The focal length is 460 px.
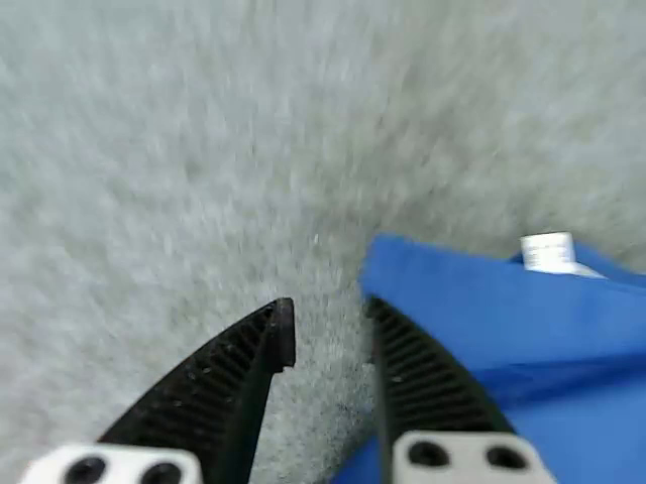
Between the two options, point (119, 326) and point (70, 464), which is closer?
point (70, 464)

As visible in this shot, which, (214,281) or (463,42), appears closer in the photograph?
(214,281)

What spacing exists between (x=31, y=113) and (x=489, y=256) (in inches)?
9.02

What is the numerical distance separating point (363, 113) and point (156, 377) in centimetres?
16.0

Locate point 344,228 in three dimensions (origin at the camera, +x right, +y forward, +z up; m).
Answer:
(0.017, 0.226, 0.005)

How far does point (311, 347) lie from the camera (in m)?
0.218

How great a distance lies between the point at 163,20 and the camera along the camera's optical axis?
0.220 meters

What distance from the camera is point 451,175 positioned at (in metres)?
0.240

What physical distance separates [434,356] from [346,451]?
140 millimetres

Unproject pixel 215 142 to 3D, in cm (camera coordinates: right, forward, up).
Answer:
(-4.5, 21.8, 4.5)

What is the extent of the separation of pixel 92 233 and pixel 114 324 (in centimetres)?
4.1

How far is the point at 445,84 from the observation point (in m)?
0.244

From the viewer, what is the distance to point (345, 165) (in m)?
0.230

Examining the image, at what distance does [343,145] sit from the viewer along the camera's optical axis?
0.230m

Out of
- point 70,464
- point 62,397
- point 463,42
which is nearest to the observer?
point 70,464

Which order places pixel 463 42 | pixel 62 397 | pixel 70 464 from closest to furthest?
pixel 70 464
pixel 62 397
pixel 463 42

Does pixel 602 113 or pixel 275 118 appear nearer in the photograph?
pixel 275 118

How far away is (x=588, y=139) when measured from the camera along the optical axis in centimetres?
25.6

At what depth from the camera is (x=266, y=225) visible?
21.9 centimetres

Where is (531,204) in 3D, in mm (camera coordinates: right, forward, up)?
(118, 246, 18)

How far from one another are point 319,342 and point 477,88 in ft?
0.519

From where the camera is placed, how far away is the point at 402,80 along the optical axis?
0.239 metres
